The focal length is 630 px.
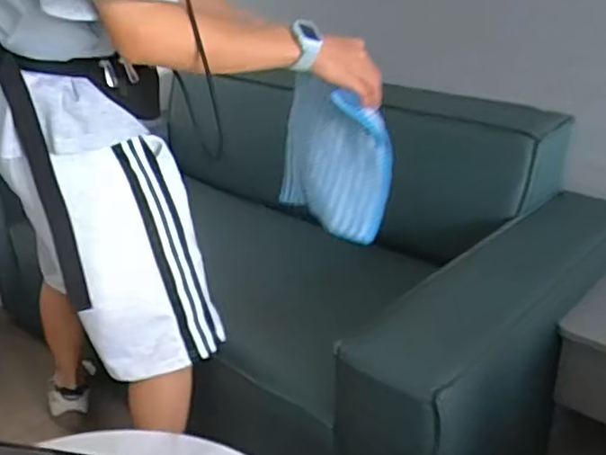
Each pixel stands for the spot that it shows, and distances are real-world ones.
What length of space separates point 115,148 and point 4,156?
143 mm

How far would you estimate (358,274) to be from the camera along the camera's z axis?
4.637 feet

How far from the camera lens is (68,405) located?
4.731ft

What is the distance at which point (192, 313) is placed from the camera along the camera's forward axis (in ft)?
3.353

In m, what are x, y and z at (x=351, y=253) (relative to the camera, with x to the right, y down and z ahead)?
(0.112, 0.059, 1.452)

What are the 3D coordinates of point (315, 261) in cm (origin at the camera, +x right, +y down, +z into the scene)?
(3.0, 8.2, 152.5)

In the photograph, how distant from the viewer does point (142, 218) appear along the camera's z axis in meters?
0.937

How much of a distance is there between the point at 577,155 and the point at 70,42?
103.5cm

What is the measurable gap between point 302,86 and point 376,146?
186 mm

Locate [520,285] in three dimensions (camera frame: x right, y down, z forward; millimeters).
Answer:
(387, 103, 1114)

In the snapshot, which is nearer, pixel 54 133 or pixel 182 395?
pixel 54 133

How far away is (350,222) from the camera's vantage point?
96.3 centimetres

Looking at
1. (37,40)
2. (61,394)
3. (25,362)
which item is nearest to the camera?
(37,40)

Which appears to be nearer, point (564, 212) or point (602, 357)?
point (602, 357)

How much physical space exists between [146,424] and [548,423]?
72.4 centimetres

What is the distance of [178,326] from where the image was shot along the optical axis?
3.311ft

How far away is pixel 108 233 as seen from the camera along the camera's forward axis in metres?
0.928

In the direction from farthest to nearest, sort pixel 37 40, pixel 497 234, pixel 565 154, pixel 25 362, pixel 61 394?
1. pixel 25 362
2. pixel 61 394
3. pixel 565 154
4. pixel 497 234
5. pixel 37 40

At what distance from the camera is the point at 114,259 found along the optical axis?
3.094 feet

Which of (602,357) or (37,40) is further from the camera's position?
(602,357)

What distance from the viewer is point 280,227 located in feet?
5.333

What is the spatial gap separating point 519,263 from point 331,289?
0.480 meters

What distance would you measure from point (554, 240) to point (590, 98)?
1.126 ft
